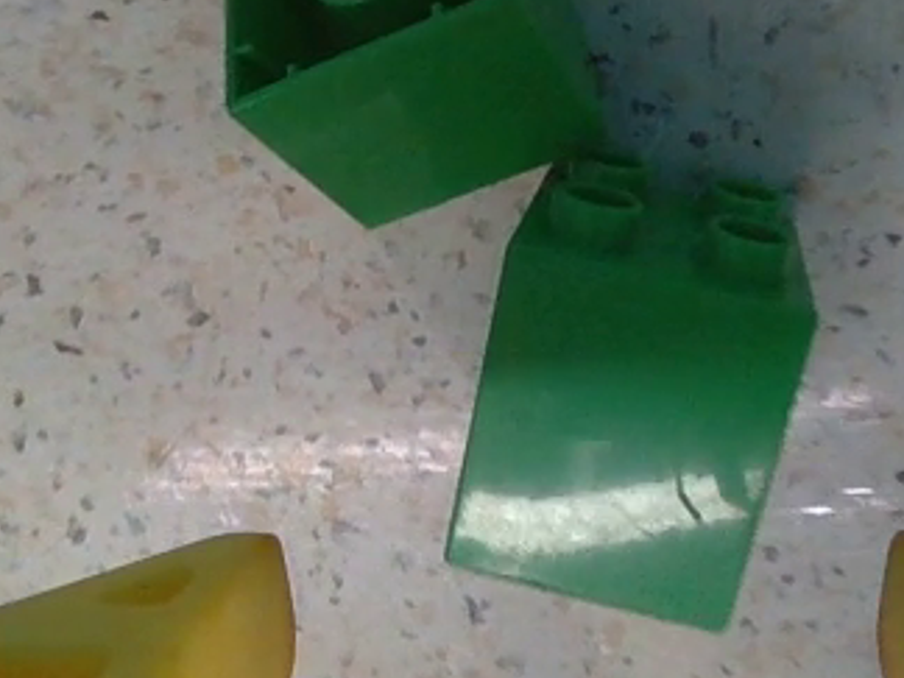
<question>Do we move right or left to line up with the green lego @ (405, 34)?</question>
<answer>left</answer>
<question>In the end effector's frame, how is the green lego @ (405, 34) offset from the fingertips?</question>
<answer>left: 1.7 cm, up: 3.9 cm and forward: 3.1 cm</answer>
